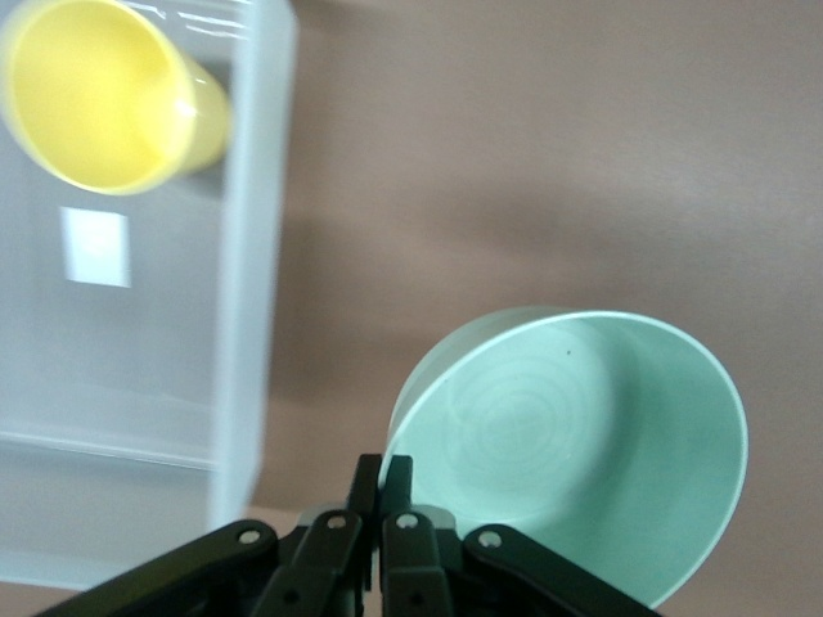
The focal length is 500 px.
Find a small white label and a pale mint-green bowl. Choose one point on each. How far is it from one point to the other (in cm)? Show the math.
Small white label: pixel (95, 237), depth ≈ 30.4 cm
Pale mint-green bowl: pixel (587, 431), depth ≈ 20.0 cm
Gap in the image plane ≈ 28.2 cm
Depth gap = 30.4 − 20.0 = 10.4 cm
Total distance = √(gap in the image plane² + depth gap²) = √(28.2² + 10.4²) = 30.1 cm
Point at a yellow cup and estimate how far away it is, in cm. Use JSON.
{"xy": [107, 103], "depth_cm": 25.7}
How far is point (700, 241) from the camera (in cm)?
30.8
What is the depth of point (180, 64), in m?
0.202
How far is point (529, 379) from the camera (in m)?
0.192
